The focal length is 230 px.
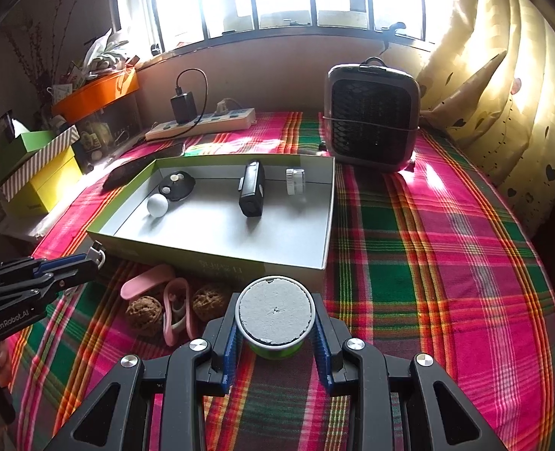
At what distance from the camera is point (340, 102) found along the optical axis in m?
0.241

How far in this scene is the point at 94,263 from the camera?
0.147 metres

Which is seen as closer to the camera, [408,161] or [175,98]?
[408,161]

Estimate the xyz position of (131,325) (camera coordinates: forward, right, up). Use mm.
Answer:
(133, -105, -70)

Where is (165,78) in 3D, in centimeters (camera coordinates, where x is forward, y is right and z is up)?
(51.7, -31.7, 42.8)

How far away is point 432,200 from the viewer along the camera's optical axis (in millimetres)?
234

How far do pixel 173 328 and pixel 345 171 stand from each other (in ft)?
0.832

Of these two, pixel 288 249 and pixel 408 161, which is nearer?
pixel 288 249

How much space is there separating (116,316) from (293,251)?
0.547ft

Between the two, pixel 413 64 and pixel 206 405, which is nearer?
pixel 206 405

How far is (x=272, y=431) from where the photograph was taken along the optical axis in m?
0.095

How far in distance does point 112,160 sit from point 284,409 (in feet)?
1.977

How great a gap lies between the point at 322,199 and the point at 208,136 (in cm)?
29.6

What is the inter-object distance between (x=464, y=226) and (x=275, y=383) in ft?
0.798

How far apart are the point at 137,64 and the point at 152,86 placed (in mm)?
93

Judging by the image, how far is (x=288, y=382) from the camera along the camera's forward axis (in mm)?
119

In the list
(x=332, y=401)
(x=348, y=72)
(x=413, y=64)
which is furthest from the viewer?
(x=413, y=64)

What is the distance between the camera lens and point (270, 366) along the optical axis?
12.7cm

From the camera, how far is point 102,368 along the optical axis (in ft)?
0.392

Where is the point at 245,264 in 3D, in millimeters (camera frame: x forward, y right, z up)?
(149, -21, -25)

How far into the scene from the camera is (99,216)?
20.2 centimetres

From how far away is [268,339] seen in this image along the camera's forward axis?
0.084 metres

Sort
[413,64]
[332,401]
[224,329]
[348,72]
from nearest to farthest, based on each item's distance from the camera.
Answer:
[224,329] → [332,401] → [348,72] → [413,64]
